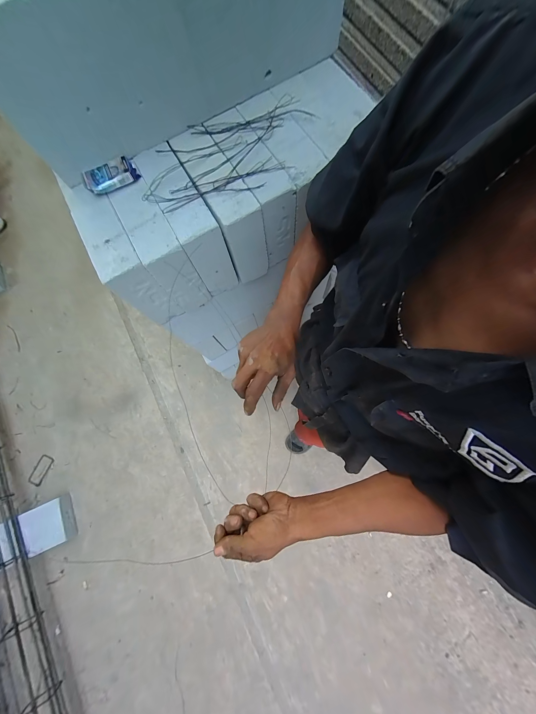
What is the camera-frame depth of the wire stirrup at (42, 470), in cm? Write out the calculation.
Edges: (49, 455), (31, 485)
Actual span across the view ~ 18.3 cm
Apparent span = sqrt((49 - 31)**2 + (485 - 455)**2) = 35 px
Focal length ~ 250 px
Distance from the camera = focal length * actual span / apparent span = 250 * 18.3 / 35 = 130.7 cm
